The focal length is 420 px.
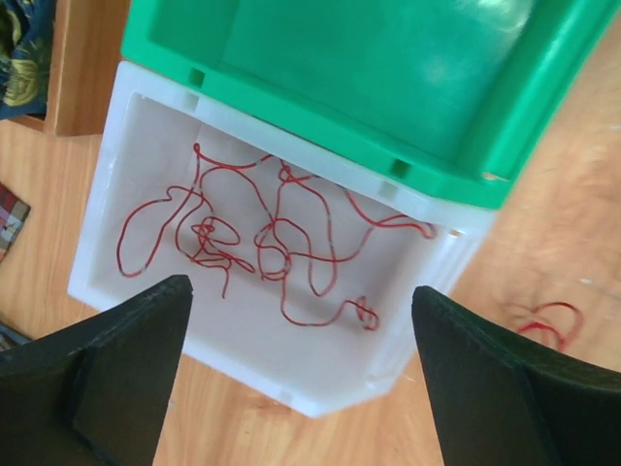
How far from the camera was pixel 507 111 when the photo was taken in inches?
7.30

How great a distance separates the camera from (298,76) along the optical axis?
23.4cm

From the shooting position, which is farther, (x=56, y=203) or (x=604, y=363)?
(x=56, y=203)

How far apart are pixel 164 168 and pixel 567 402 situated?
218mm

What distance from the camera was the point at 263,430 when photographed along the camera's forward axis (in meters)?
0.310

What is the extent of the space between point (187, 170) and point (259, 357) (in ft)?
0.407

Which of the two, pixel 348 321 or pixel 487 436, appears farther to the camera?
pixel 348 321

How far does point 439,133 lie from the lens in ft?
0.749

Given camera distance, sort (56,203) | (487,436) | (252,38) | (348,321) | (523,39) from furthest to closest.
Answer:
(56,203) > (348,321) > (252,38) > (523,39) > (487,436)

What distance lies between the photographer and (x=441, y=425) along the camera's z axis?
0.116 metres

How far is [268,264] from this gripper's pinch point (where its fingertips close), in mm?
120

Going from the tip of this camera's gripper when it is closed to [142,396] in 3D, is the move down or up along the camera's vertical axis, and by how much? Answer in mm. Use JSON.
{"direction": "down", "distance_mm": 23}

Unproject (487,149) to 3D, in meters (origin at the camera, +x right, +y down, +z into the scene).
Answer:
(0.079, -0.038, 0.189)

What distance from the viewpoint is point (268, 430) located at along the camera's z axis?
30.9 centimetres

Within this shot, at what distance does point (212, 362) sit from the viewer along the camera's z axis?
210 mm

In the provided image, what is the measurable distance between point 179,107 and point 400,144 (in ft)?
0.389

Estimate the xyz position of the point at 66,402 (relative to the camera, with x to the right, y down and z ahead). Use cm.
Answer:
(-4.4, 3.0, 7.3)

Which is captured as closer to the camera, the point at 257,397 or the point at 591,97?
the point at 591,97

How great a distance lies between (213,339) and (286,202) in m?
0.090

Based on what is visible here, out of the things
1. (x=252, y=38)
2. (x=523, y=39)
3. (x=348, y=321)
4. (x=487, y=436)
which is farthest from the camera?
(x=348, y=321)

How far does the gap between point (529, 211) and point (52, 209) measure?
30.9 cm

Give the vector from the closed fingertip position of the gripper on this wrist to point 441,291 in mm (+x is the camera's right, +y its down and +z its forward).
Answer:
(72, 10, 69)

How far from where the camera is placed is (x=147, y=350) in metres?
0.110

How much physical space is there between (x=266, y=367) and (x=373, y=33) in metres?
0.182

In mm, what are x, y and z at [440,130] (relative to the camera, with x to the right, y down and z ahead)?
(70, -55, 228)

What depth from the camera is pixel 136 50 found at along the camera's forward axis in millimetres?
169

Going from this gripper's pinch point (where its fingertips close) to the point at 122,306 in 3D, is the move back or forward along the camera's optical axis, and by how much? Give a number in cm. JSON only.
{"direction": "back", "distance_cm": 3.8}
